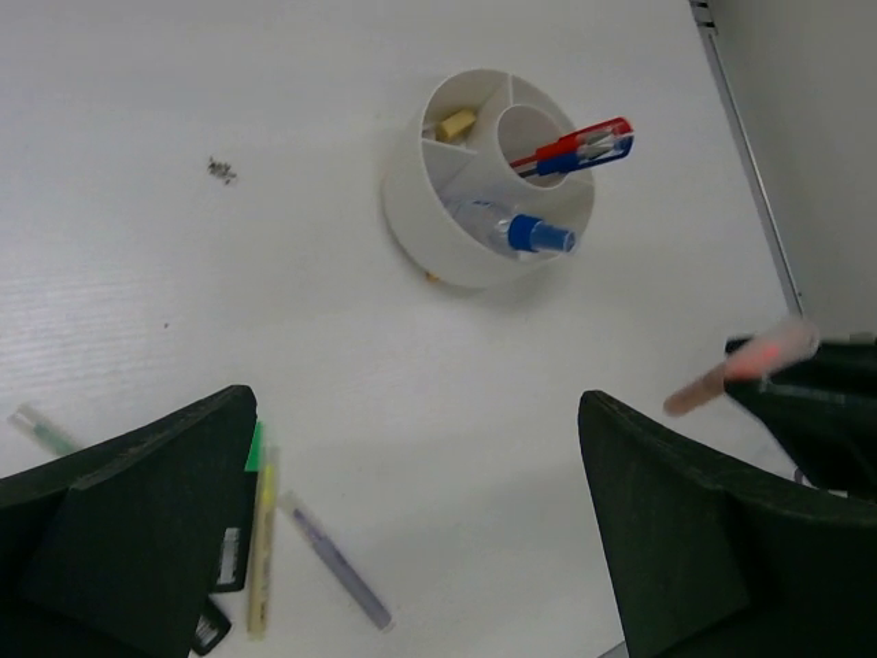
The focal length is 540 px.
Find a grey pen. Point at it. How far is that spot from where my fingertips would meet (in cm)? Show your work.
Where the fingertips would meet: pixel (413, 398), depth ≈ 14.9 cm
Grey pen: pixel (321, 544), depth ≈ 35.7 cm
Ahead = object depth - fingertip depth = 35.7 - 14.9 = 20.8 cm
Right of the fingertips ≈ -6.9 cm
Down from the fingertips ≈ 12.2 cm
Distance = √(ahead² + right² + down²) = √(20.8² + (-6.9)² + 12.2²) = 25.1 cm
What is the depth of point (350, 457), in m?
0.381
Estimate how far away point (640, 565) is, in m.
0.104
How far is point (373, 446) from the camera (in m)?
0.389
